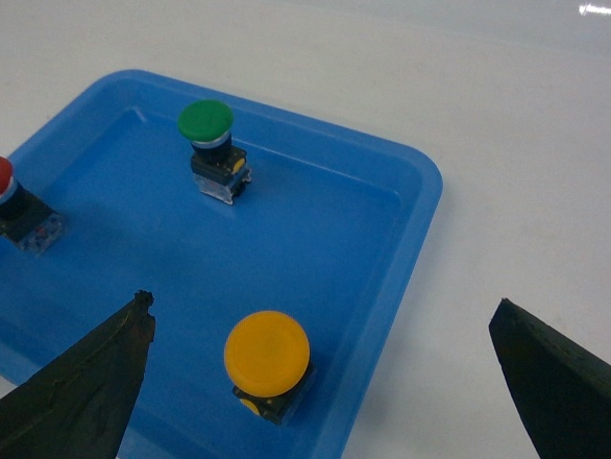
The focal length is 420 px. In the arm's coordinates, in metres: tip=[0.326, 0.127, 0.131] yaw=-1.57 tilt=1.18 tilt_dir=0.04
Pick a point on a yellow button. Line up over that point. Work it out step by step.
Yellow button: pixel (267, 352)
Spot straight below the gripper: (330, 433)
Error right in the image ≈ -0.027 m
Error up in the image ≈ 0.025 m
Image right, in the arm's axes = (cos(yaw), sin(yaw)) = (cos(-1.57), sin(-1.57)) = (0.001, -1.000)
Image up, in the arm's axes = (-sin(yaw), cos(yaw)) = (1.000, 0.001)
Move = error right · image right + error up · image up = -0.027 · (0.001, -1.000) + 0.025 · (1.000, 0.001) = (0.025, 0.027) m
New position = tip + move = (0.326, 0.127) + (0.025, 0.027) = (0.351, 0.154) m
Distance to move = √(0.025² + 0.027²) = 0.037 m
Already lined up (within 0.02 m)? 0.037 ≥ 0.02, so no
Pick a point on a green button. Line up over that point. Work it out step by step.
Green button: pixel (204, 120)
Spot straight below the gripper: (330, 433)
Error right in the image ≈ -0.075 m
Error up in the image ≈ 0.180 m
Image right, in the arm's axes = (cos(yaw), sin(yaw)) = (cos(-1.57), sin(-1.57)) = (0.001, -1.000)
Image up, in the arm's axes = (-sin(yaw), cos(yaw)) = (1.000, 0.001)
Move = error right · image right + error up · image up = -0.075 · (0.001, -1.000) + 0.180 · (1.000, 0.001) = (0.180, 0.075) m
New position = tip + move = (0.326, 0.127) + (0.180, 0.075) = (0.506, 0.202) m
Distance to move = √(0.180² + 0.075²) = 0.195 m
Already lined up (within 0.02 m)? 0.195 ≥ 0.02, so no
